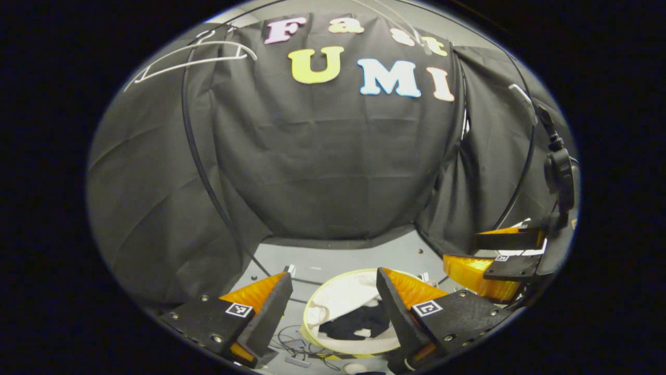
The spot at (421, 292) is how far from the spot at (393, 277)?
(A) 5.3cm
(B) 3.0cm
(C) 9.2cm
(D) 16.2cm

B

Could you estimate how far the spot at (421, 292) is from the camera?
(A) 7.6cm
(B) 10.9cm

A

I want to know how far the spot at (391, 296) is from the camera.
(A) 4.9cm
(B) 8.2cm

B

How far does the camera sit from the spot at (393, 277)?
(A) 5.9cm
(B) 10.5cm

B

